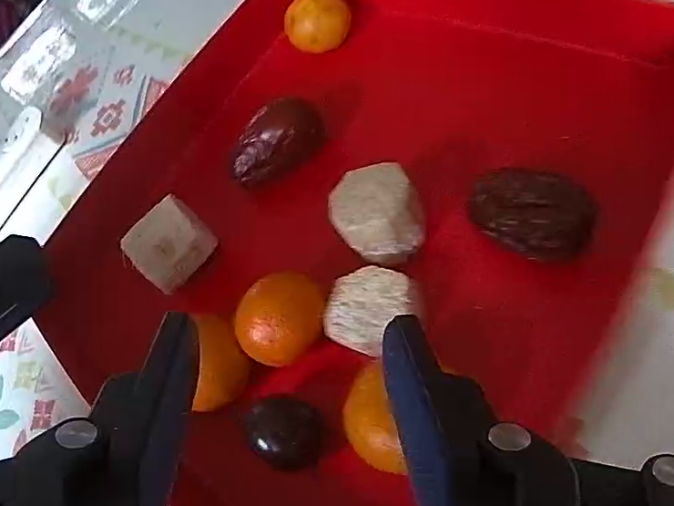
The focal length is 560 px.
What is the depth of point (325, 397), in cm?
18.2
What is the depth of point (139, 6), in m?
0.462
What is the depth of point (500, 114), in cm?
21.2
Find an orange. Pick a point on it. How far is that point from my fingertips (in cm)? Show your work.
Where the fingertips would meet: pixel (290, 337), depth ≈ 12.9 cm
Orange: pixel (277, 316), depth ≈ 17.9 cm
Ahead = object depth − fingertip depth = 17.9 − 12.9 = 5.0 cm
Right of the fingertips ≈ -0.4 cm
Down from the fingertips ≈ 0.7 cm
Total distance = √(ahead² + right² + down²) = √(5.0² + (-0.4)² + 0.7²) = 5.1 cm
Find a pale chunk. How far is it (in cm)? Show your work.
Location: (170, 242)
Edge pixels: (140, 273), (196, 217)
Apparent size = √((196 − 140)² + (273 − 217)²) = 79 px
Physical size ≈ 3.2 cm
Depth = focal length × physical size / apparent size = 560 × 3.2 / 79 = 22.7 cm
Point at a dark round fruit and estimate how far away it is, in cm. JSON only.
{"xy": [282, 428], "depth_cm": 15.9}
